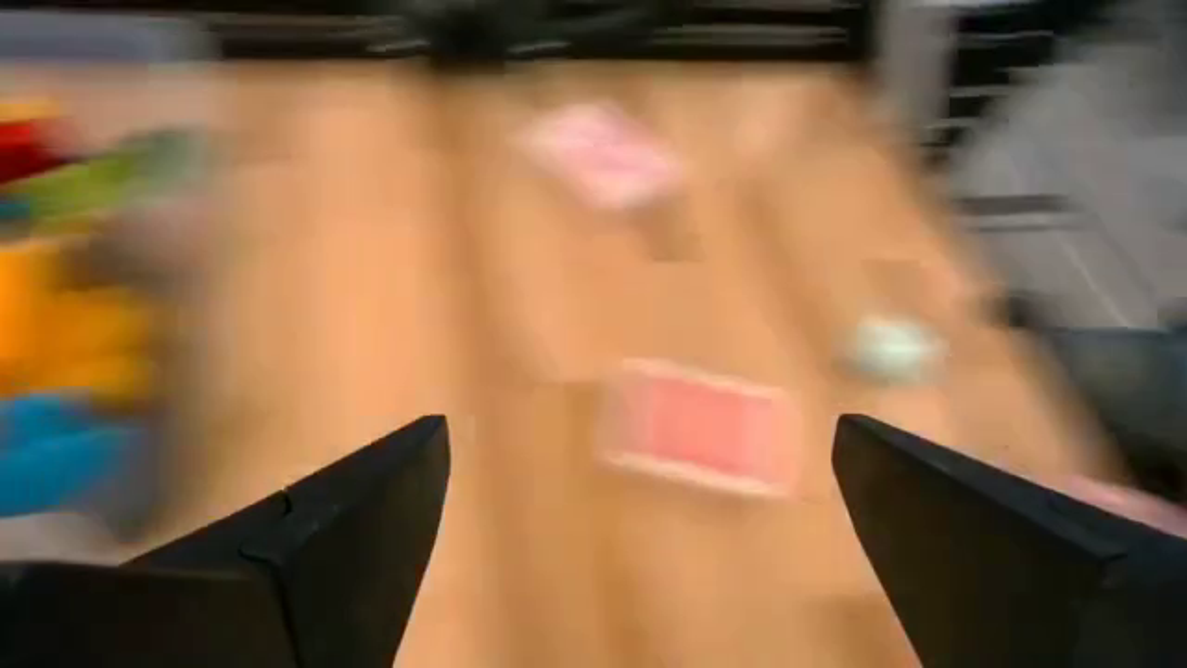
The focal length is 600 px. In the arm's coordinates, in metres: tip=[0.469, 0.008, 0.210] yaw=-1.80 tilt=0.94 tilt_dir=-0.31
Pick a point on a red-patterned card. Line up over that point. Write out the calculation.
Red-patterned card: at (698, 423)
Where the gripper would land: (569, 625)
Offset right in the image ~ 0.071 m
Offset up in the image ~ 0.107 m
Image right, in the arm's axes = (cos(yaw), sin(yaw)) = (cos(-1.80), sin(-1.80)) = (-0.227, -0.974)
Image up, in the arm's axes = (-sin(yaw), cos(yaw)) = (0.974, -0.227)
Move = offset right * image right + offset up * image up = 0.071 * (-0.227, -0.974) + 0.107 * (0.974, -0.227) = (0.088, -0.093) m
New position = tip + move = (0.469, 0.008) + (0.088, -0.093) = (0.557, -0.085) m
Distance to move = sqrt(0.088**2 + (-0.093)**2) = 0.128 m
Already lined up (within 0.02 m)? 0.128 >= 0.02, so no
